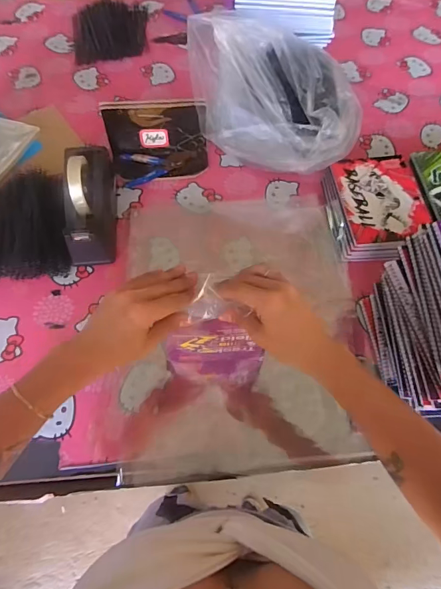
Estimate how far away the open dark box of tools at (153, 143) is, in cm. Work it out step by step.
Edge pixels: (108, 142), (206, 142)
Physical size ≈ 19.2 cm
Size in pixels = 206 - 108 = 98 px
Focal length ≈ 390 px
Depth = focal length · physical size / size in pixels = 390 · 19.2 / 98 = 76.4 cm
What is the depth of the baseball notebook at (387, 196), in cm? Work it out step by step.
Edge pixels: (369, 159), (394, 241)
Physical size ≈ 16.1 cm
Size in pixels = √((394 - 369)² + (241 - 159)²) = 86 px
Depth = focal length · physical size / size in pixels = 390 · 16.1 / 86 = 73.0 cm
